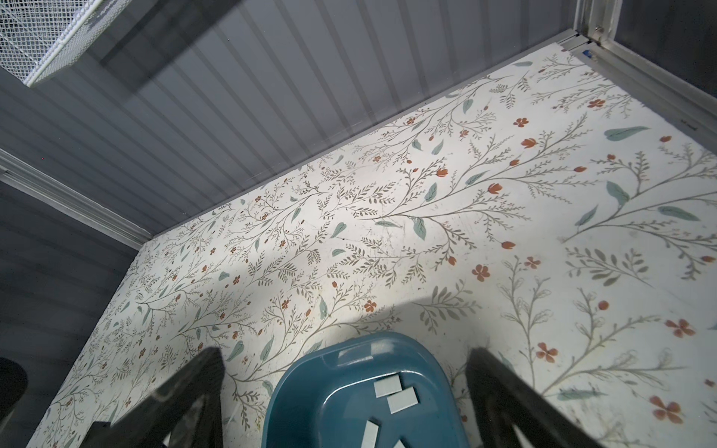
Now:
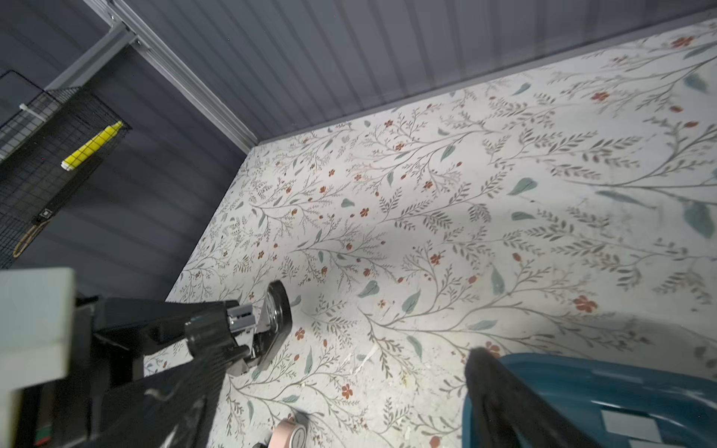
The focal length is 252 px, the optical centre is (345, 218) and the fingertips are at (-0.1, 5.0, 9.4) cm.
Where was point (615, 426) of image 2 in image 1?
[380, 391]
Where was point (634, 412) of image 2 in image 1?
[391, 375]
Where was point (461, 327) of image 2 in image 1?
[299, 356]
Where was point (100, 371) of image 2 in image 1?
out of view
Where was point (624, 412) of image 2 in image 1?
[384, 377]
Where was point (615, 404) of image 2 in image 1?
[379, 373]
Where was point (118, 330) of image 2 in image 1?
out of view
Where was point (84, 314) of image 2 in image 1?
out of view
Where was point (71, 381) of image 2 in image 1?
out of view
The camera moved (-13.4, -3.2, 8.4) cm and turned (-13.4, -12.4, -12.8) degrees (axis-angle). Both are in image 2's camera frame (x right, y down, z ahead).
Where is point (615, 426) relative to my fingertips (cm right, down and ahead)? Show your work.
Match in image 1: (380, 391)
Lens distortion: small
With the camera's turn undone = (380, 391) rotated by (13.4, 12.4, 12.8) degrees = (399, 328)
Shift in x = 399 - 615 = -216 px
Pixels from centre = 399 - 345 = 54 px
Depth = (focal length * move right - pixels from centre * move ahead) / shift = (252 * (-13.4) - 54 * 8.4) / (-216) = (-3376.8 - 453.6) / (-216) = -3830.4 / (-216) = 17.7 cm
Right of the camera ≈ 19.1 cm
Down from the camera ≈ 13.7 cm
Offset = (right, down, depth) - fingertips = (19.1, 13.7, 17.7) - (-0.1, 5.0, 9.4) = (19.2, 8.7, 8.3) cm
If I closed now, would that point be between the fingertips? no
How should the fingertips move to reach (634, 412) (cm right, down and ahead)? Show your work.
Match in image 1: (391, 375)
Lens distortion: small
With the camera's turn undone = (391, 375) rotated by (13.4, 12.4, 12.8) degrees = (413, 319)
Shift in x = 413 - 634 = -221 px
Pixels from centre = 413 - 345 = 68 px
Depth = (focal length * move right - pixels from centre * move ahead) / shift = (252 * (-13.4) - 68 * 8.4) / (-221) = (-3376.8 - 571.2) / (-221) = -3948 / (-221) = 17.9 cm
Right of the camera ≈ 20.6 cm
Down from the camera ≈ 12.9 cm
Offset = (right, down, depth) - fingertips = (20.6, 12.9, 17.9) - (-0.1, 5.0, 9.4) = (20.7, 7.9, 8.5) cm
If I closed now, would that point be between the fingertips? no
